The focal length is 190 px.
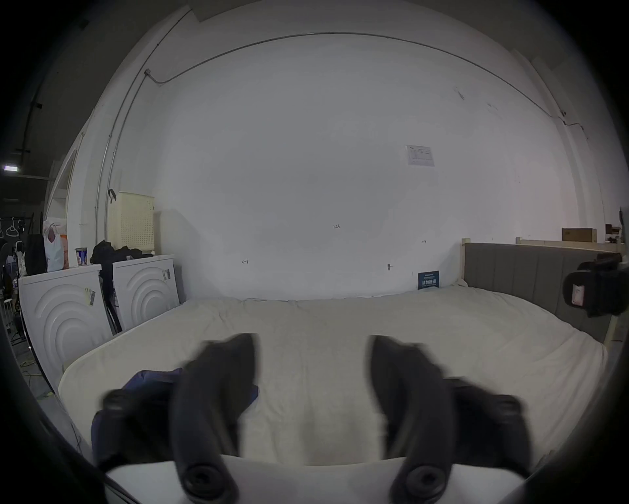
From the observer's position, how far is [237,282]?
49.47 inches

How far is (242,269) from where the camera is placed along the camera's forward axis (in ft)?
4.097

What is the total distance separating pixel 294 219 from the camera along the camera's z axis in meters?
1.205

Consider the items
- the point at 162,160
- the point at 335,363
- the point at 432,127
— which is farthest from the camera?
the point at 162,160

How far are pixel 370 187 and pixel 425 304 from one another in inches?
31.36

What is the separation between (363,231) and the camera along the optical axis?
117.9 centimetres

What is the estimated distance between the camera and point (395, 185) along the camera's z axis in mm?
1143

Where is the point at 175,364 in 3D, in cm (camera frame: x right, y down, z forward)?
(-44.9, 36.0, 42.1)

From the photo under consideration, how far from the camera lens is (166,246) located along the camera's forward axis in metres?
1.299

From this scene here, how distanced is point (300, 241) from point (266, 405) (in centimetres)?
97.8

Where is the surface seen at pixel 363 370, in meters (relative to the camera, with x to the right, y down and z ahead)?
(0.137, 0.330, 0.444)

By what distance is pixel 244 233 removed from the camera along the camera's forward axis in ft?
4.049

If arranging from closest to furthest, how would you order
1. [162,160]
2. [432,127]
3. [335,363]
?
[335,363]
[432,127]
[162,160]

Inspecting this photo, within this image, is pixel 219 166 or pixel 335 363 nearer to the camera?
pixel 335 363

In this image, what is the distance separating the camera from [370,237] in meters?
1.178

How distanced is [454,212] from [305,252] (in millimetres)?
1146

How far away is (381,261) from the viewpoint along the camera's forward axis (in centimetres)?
118.1

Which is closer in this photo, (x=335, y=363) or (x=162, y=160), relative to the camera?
(x=335, y=363)

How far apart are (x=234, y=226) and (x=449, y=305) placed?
4.657ft

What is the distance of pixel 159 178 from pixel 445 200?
2.454 meters

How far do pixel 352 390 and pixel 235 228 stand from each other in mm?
1196

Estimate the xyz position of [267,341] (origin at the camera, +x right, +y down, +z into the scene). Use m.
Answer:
(-0.180, 0.332, 0.640)
